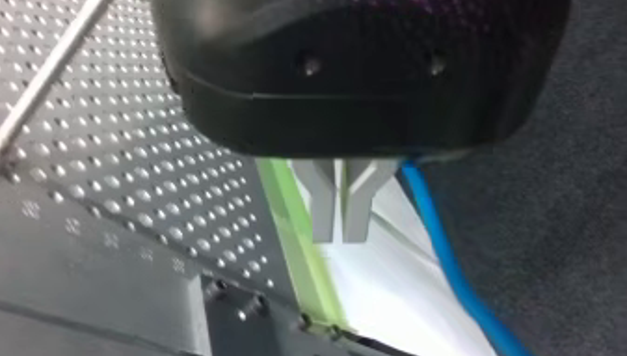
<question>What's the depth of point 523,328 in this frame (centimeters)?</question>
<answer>61.9 centimeters</answer>
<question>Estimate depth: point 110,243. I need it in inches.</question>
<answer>10.8 inches</answer>
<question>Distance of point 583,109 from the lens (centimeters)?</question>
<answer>71.7 centimeters</answer>
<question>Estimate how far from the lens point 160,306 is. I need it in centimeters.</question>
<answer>27.0 centimeters</answer>
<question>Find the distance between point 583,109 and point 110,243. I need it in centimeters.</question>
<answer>63.0 centimeters</answer>
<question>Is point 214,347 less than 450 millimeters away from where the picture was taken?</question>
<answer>Yes</answer>
